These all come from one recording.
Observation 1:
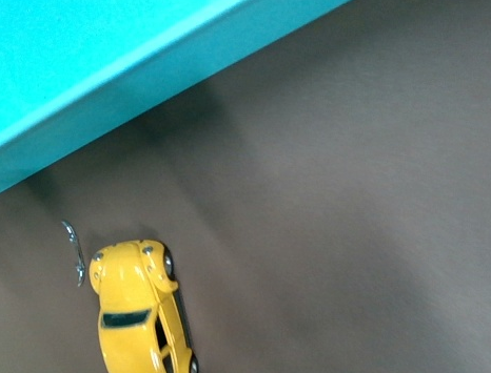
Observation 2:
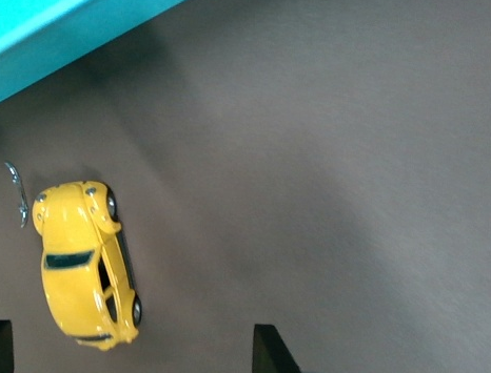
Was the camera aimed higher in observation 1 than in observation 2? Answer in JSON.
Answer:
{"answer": "yes"}
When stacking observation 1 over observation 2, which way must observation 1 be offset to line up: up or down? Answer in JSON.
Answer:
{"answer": "up"}
